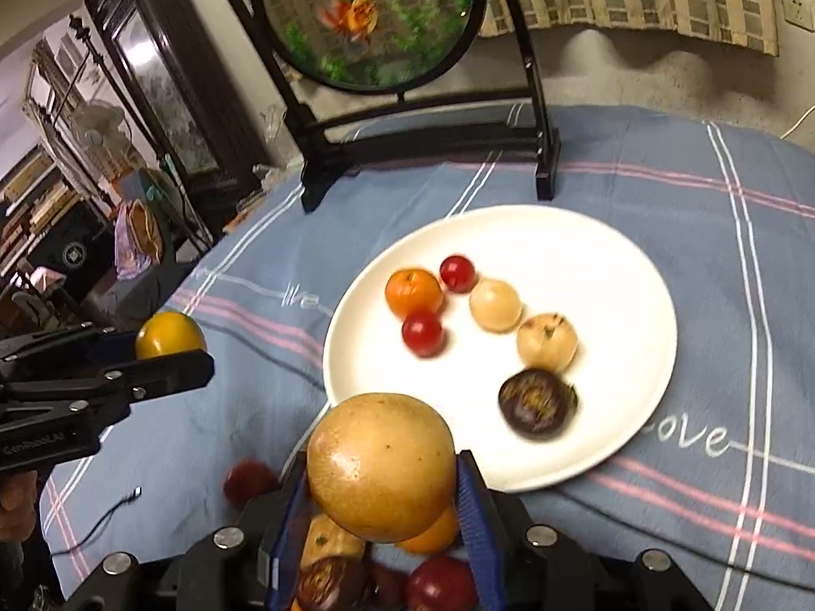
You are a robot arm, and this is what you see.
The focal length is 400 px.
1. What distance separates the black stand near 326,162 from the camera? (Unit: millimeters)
554 millimeters.
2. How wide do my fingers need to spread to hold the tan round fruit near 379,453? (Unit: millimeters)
42 millimeters.
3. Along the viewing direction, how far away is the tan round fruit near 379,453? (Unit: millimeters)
103 millimeters.
